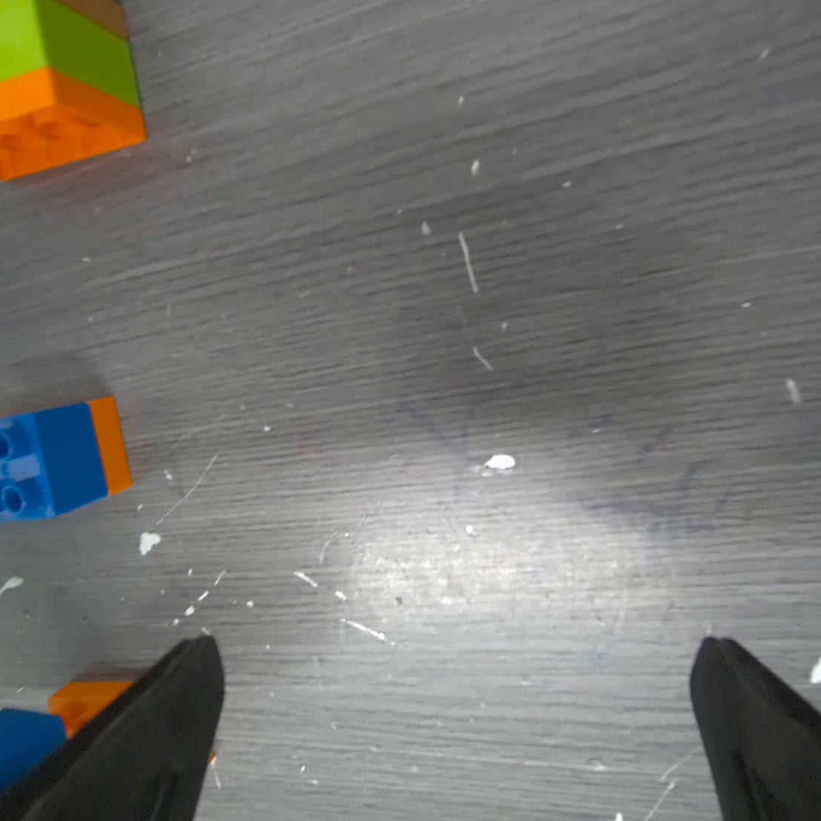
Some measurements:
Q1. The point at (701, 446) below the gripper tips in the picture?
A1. No.

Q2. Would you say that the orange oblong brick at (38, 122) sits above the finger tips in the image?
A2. Yes.

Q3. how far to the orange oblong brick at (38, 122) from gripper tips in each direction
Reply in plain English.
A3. Head 12.8 cm left, 8.4 cm up and 9.8 cm forward.

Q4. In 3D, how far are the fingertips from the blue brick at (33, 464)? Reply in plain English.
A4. Close to 15.7 cm.

